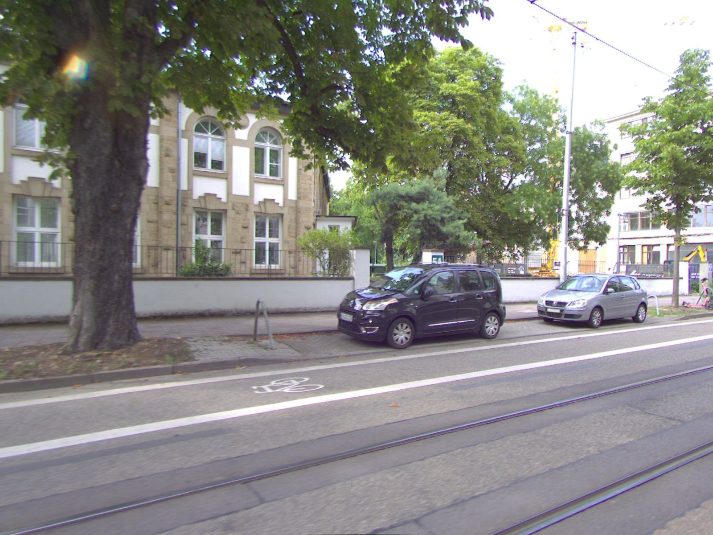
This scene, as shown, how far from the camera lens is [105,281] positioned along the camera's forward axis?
676 cm

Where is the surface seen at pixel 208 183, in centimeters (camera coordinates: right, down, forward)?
(-584, -317, 1750)

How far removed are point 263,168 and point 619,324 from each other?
14258mm

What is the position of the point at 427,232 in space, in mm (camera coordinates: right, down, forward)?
(3420, -1591, 21086)

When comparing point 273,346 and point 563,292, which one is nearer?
point 273,346

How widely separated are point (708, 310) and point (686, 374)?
12676 millimetres

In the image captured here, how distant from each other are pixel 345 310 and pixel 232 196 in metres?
10.8

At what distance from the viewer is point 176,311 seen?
11247mm

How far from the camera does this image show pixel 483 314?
991cm

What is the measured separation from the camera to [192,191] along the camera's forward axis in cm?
1722

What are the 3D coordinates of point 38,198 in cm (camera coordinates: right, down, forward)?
(-1089, -228, 1531)

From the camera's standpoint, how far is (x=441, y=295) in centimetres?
910

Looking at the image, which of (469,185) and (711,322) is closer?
(711,322)

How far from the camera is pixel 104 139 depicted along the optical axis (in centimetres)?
668

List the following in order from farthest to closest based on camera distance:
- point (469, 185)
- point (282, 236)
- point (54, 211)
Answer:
point (469, 185)
point (282, 236)
point (54, 211)

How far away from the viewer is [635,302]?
13205 millimetres

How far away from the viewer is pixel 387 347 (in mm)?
8506

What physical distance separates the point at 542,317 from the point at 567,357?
20.1 ft

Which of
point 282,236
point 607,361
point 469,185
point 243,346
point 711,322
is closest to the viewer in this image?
point 607,361

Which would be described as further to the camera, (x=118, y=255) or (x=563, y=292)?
(x=563, y=292)

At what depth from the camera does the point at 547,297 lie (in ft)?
40.6

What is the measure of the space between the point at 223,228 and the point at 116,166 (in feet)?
36.8

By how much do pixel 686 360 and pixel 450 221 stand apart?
13927 mm
